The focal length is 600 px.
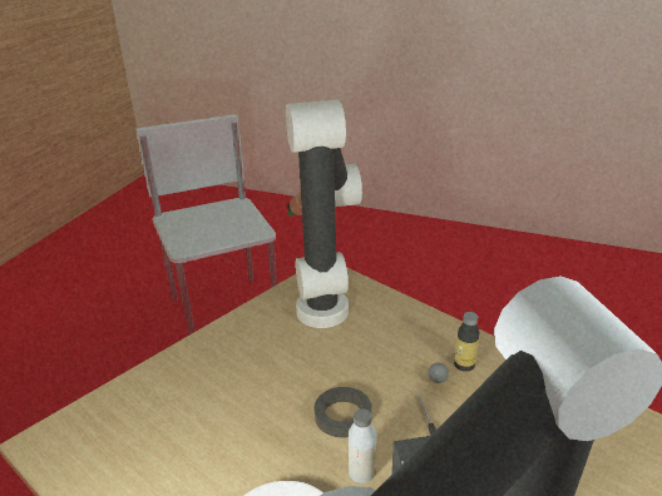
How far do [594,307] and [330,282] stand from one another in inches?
36.65

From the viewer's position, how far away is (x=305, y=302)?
1452 millimetres

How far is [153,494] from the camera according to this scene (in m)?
1.036

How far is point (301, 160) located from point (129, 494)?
0.703 meters

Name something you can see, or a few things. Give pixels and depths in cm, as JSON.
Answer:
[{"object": "bottle", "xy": [467, 343], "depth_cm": 123.9}]

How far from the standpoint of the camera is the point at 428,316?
145.1 centimetres

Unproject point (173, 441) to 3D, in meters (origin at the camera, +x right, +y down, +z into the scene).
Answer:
(-0.296, 0.365, 1.136)

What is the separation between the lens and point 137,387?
1.264m

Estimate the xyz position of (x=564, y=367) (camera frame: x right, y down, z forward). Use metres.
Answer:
(0.174, 0.089, 0.434)

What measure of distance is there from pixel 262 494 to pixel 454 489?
62.9 cm

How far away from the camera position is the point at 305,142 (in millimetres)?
1204

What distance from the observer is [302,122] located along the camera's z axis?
1.187 metres

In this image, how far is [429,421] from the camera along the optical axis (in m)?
1.146

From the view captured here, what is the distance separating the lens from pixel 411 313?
146.1 cm
